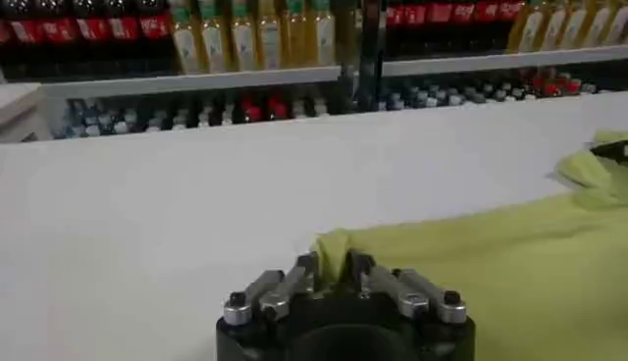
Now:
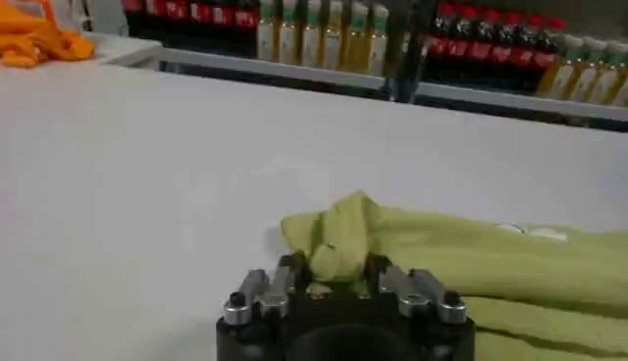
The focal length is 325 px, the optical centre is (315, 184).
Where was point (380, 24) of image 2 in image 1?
[322, 2]
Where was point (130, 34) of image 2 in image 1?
[4, 73]
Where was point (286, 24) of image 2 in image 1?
[207, 23]
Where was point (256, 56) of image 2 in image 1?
[181, 70]
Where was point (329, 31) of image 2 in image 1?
[263, 23]
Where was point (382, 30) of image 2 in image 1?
[326, 10]
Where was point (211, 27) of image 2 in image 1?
[114, 45]
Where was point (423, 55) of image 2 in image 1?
[381, 31]
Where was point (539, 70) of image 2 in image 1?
[507, 23]
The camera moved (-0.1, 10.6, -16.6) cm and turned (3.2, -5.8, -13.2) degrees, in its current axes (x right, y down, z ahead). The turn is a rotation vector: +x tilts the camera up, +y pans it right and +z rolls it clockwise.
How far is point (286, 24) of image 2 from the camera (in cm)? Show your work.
In image 1: (207, 23)
Lens distortion: small
With the camera's turn undone = (207, 23) rotated by (-3.2, 5.8, 13.2) degrees = (280, 33)
Disparity in y = 33 - 24 = 9 px, too small to triangulate
Depth ≈ 103.4 cm
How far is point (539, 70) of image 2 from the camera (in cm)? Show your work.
In image 1: (507, 23)
Lens distortion: small
With the camera's turn undone = (507, 23) rotated by (-3.2, 5.8, 13.2) degrees = (581, 88)
Disparity in x = 581 - 539 = 42 px
Pixels from centre = 581 - 315 = 266 px
Depth = (focal length * move right - pixels from centre * move ahead) / disparity = (325 * (-0.1) - 266 * (-16.6)) / 42 = (-32.5 - (-4415.6)) / 42 = 4383.1 / 42 = 104.4 cm
